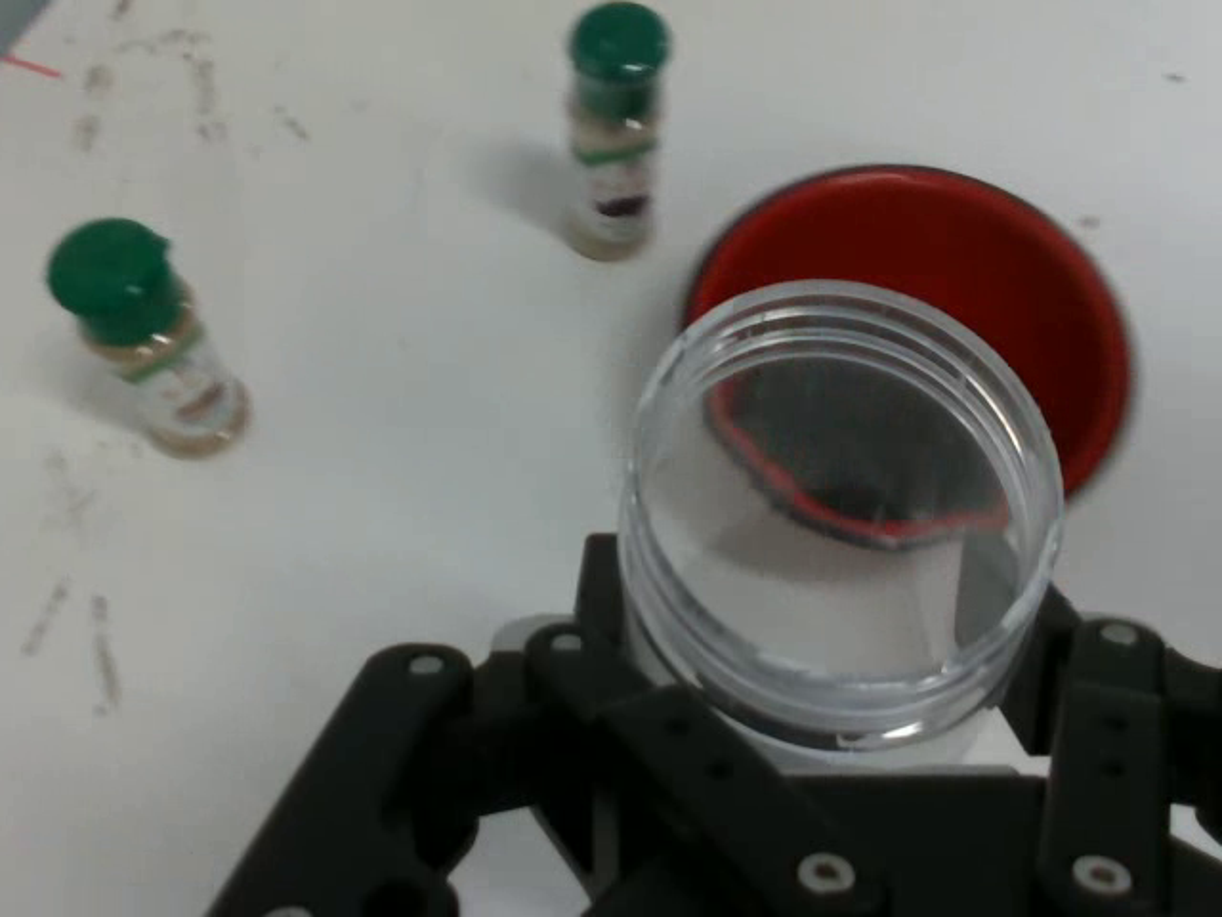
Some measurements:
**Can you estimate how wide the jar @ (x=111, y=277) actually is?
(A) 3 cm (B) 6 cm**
A

